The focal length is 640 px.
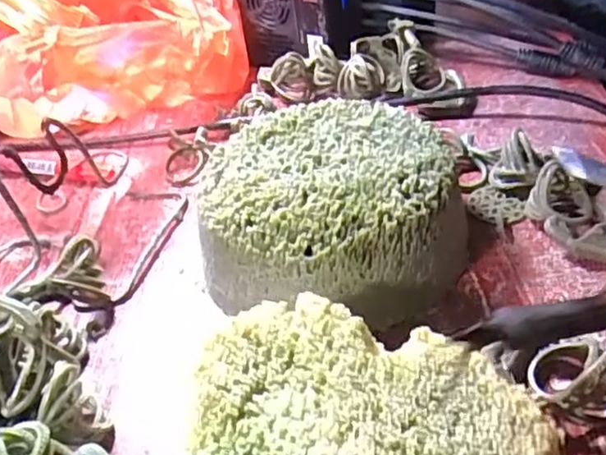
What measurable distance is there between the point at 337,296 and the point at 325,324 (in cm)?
3.9

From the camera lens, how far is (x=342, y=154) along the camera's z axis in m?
0.25

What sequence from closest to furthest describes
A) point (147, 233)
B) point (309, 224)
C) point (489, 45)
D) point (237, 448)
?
point (237, 448) → point (309, 224) → point (147, 233) → point (489, 45)

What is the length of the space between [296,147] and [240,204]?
0.04 metres

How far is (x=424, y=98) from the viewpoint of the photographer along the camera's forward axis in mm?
348

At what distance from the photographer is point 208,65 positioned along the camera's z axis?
37.9cm

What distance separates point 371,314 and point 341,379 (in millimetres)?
63

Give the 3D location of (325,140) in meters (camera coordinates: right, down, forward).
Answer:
(0.009, -0.035, 0.259)

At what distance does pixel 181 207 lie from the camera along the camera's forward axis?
314mm

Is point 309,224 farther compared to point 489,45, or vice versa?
point 489,45

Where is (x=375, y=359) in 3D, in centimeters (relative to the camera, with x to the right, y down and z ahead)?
(2.0, 3.6, 17.7)

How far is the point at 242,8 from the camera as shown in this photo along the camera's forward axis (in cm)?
39.4

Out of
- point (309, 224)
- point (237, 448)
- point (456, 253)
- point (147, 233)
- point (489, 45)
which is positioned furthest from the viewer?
point (489, 45)

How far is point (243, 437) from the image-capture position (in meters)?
0.16

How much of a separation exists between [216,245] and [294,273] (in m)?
0.04

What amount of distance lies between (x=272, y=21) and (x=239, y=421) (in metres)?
0.29

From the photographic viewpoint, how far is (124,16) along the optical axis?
16.64 inches

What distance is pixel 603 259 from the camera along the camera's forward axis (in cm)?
24.6

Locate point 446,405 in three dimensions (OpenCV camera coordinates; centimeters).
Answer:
(3.7, 4.5, 16.2)

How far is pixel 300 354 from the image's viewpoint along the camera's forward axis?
185mm

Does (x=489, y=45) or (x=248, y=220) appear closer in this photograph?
(x=248, y=220)

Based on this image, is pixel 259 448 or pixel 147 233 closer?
pixel 259 448
